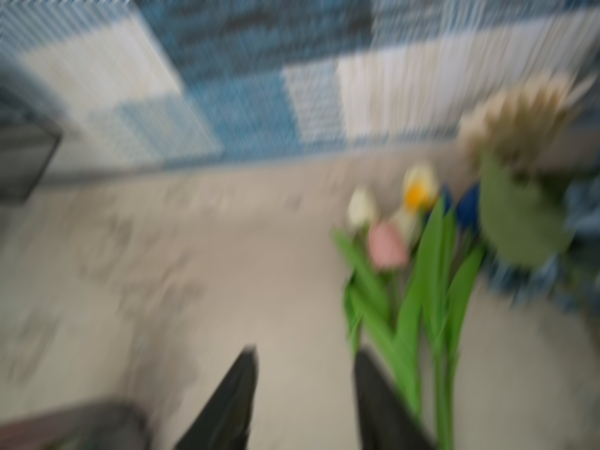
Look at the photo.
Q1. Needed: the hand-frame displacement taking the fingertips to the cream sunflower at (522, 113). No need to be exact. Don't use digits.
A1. right: eighteen centimetres, then up: seven centimetres, then forward: sixteen centimetres

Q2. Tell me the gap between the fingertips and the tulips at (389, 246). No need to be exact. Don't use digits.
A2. sixteen centimetres

